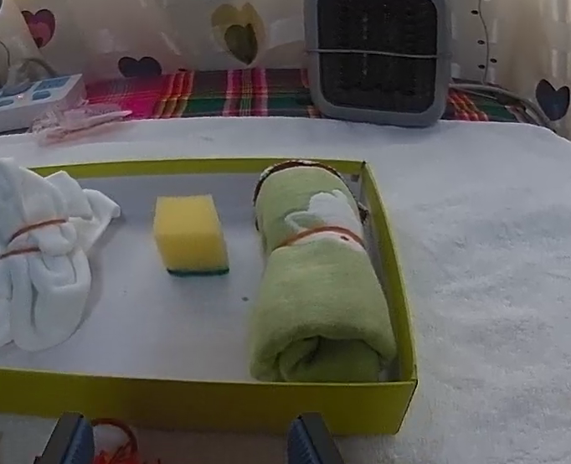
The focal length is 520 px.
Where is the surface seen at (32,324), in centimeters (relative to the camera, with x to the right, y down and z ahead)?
(-10.8, 3.9, 19.9)

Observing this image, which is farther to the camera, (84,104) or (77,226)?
(84,104)

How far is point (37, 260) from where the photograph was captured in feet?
0.656

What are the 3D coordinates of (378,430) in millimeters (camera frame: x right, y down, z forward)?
(36, 71, 179)

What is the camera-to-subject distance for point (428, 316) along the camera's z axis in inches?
9.29

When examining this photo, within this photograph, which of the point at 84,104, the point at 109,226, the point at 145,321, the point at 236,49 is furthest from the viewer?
the point at 236,49

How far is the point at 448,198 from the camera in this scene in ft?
1.012

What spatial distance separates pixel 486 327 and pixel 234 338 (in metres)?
0.120

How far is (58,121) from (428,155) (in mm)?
293

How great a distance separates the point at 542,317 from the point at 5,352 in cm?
26.2

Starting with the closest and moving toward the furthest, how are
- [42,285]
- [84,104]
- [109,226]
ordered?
[42,285], [109,226], [84,104]

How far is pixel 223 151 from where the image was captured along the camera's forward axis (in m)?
0.377

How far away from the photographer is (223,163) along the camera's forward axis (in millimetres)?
283

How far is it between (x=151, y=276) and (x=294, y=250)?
0.081 metres

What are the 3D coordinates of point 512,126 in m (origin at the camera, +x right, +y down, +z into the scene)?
(0.209, -0.098, 0.431)

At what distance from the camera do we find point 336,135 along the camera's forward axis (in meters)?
0.399

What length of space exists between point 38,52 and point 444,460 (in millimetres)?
561

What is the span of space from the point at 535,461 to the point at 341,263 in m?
0.112

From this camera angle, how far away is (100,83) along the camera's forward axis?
53.8cm

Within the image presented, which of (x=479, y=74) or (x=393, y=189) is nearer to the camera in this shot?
(x=393, y=189)

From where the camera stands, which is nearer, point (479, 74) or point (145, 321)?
point (145, 321)

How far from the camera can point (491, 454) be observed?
176mm

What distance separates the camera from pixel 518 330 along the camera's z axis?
9.00 inches
